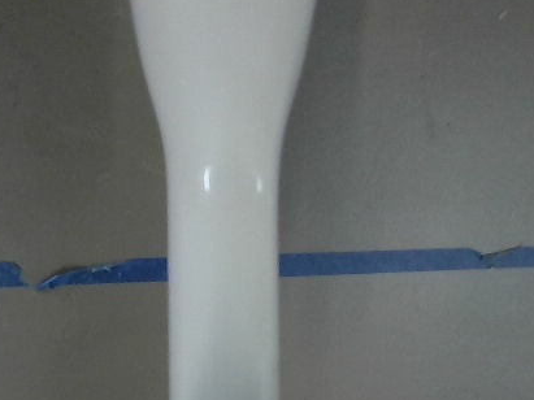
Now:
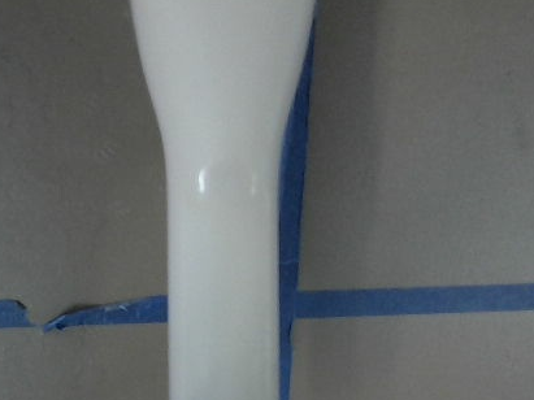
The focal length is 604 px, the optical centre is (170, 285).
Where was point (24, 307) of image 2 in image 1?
[19, 268]
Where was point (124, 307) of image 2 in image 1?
[108, 268]
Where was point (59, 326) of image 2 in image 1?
[50, 286]
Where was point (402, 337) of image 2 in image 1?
[336, 293]
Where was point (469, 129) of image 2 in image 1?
[391, 121]
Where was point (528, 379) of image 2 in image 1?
[432, 328]
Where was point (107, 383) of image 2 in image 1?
[90, 337]
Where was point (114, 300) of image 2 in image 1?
[100, 262]
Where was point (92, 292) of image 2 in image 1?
[81, 255]
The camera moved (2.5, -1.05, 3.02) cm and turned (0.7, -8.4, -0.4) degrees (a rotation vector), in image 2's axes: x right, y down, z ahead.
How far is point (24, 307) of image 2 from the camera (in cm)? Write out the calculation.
In image 1: (19, 268)
Lens distortion: small
Corrected for the turn = (19, 268) rotated by (-0.7, 8.4, 0.4) degrees = (111, 275)
Disparity in x = 111 - 24 = 87 px
Pixels from centre = 111 - 170 = -59 px
Depth = (focal length * move right - pixels from centre * move ahead) / disparity = (604 * 2.5 - (-59) * 3.02) / 87 = (1510 - (-178.18)) / 87 = 1688.18 / 87 = 19.4 cm
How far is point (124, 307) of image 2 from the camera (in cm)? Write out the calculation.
In image 1: (108, 268)
Lens distortion: small
Corrected for the turn = (108, 268) rotated by (-0.7, 8.4, 0.4) degrees = (197, 275)
Disparity in x = 197 - 124 = 73 px
Pixels from centre = 197 - 170 = 27 px
Depth = (focal length * move right - pixels from centre * move ahead) / disparity = (604 * 2.5 - 27 * 3.02) / 73 = (1510 - 81.54) / 73 = 1428.46 / 73 = 19.6 cm
